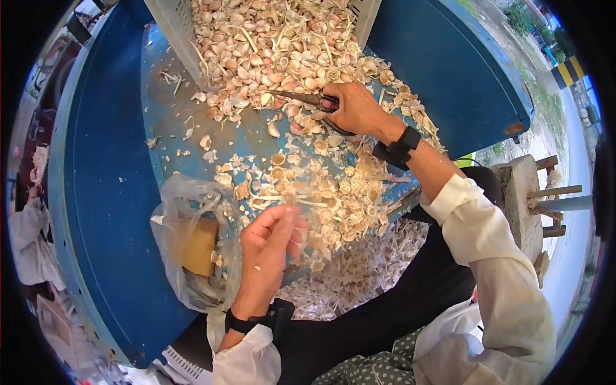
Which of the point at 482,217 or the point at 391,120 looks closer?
the point at 482,217

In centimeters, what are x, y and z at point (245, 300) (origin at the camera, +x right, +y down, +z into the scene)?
(-7.6, 13.1, 20.3)

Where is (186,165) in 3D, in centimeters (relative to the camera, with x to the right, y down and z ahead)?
(-24.5, -5.4, 34.3)

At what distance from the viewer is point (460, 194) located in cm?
20.5

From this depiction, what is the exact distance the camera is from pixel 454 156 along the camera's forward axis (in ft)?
1.114

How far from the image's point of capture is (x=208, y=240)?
0.977 ft

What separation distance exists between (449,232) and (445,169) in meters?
0.093

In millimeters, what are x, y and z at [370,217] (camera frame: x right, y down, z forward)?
(110, 44, 334)

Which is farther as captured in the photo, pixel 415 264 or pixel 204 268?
pixel 415 264

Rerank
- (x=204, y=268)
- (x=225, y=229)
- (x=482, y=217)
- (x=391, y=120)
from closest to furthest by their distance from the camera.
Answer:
(x=482, y=217) < (x=391, y=120) < (x=204, y=268) < (x=225, y=229)

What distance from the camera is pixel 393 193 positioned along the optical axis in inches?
13.83

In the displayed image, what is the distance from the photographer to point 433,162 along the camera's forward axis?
0.232 meters

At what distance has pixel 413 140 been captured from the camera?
0.776 ft

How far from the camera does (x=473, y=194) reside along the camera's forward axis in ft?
0.646

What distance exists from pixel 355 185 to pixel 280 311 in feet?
0.792

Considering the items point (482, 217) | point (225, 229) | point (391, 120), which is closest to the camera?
point (482, 217)

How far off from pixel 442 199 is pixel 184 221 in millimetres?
380

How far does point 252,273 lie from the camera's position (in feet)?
0.687

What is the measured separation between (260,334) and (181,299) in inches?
4.99

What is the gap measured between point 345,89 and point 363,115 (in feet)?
0.161

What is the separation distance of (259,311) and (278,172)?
22.7 centimetres

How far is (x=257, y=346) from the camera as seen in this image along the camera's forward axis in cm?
20.0

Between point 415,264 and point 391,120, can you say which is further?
point 415,264
